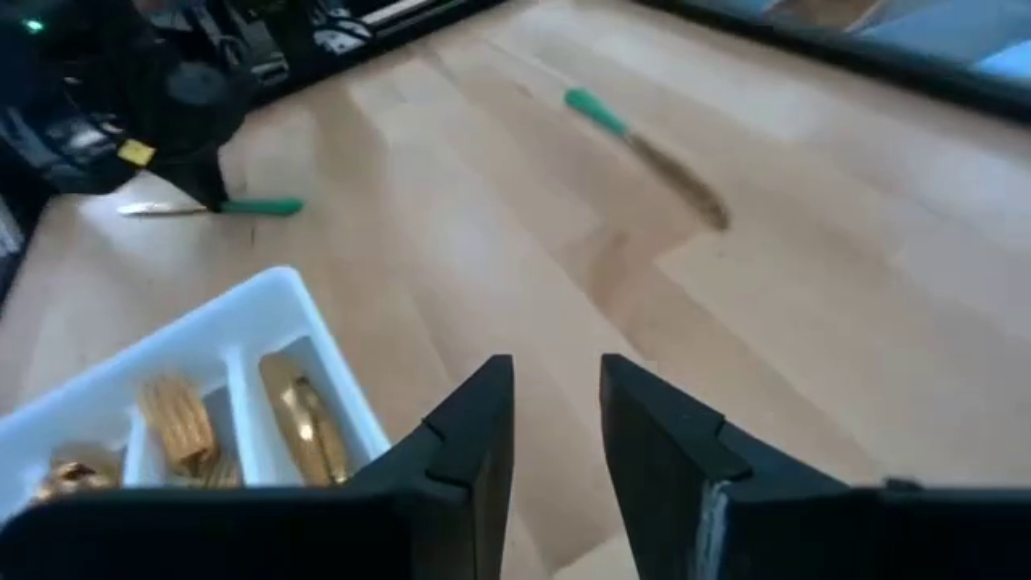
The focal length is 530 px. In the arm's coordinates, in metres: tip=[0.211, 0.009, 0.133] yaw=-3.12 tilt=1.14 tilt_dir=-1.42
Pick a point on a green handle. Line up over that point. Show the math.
Green handle: pixel (582, 99)
Going straight down, the gripper lands at: (636, 577)
Gap right in the picture ≈ 0.015 m, after correcting for the viewing angle (in raw pixels, the point is left of the landing spot)
Gap up in the picture ≈ 0.395 m
Picture right, in the arm's axes = (cos(yaw), sin(yaw)) = (cos(-3.12), sin(-3.12)) = (-1.000, -0.022)
Picture up, in the arm's axes = (-sin(yaw), cos(yaw)) = (0.022, -1.000)
Move = gap right × picture right + gap up × picture up = 0.015 × (-1.000, -0.022) + 0.395 × (0.022, -1.000) = (-0.006, -0.395) m
New position = tip + move = (0.211, 0.009) + (-0.006, -0.395) = (0.205, -0.386) m
Distance to move = √((-0.006)² + (-0.395)²) = 0.395 m
Lined up already (within 0.02 m)? 0.395 ≥ 0.02, so no
